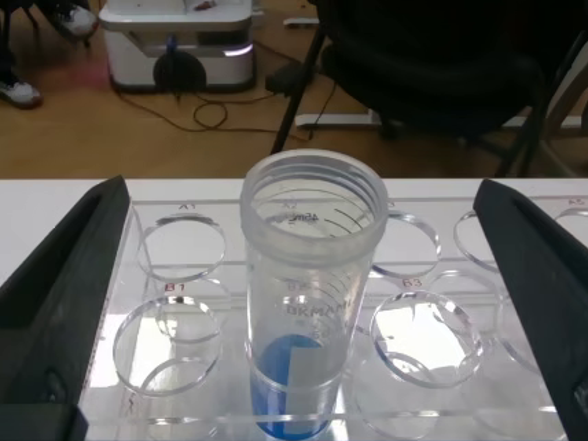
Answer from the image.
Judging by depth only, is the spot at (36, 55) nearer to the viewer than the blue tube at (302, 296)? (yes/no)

No.

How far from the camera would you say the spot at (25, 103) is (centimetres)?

The camera is separated from the spot at (25, 103) by 159.9 centimetres.

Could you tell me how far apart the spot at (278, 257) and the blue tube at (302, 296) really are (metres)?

Taking depth into account, the spot at (278, 257) and the blue tube at (302, 296) are 0.011 metres apart.

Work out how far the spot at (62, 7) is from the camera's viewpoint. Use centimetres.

In camera coordinates, the spot at (62, 7) has a depth of 161.7 centimetres.

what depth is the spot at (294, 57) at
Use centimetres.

The spot at (294, 57) appears at a camera distance of 206.8 centimetres.

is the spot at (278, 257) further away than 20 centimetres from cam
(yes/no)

No.

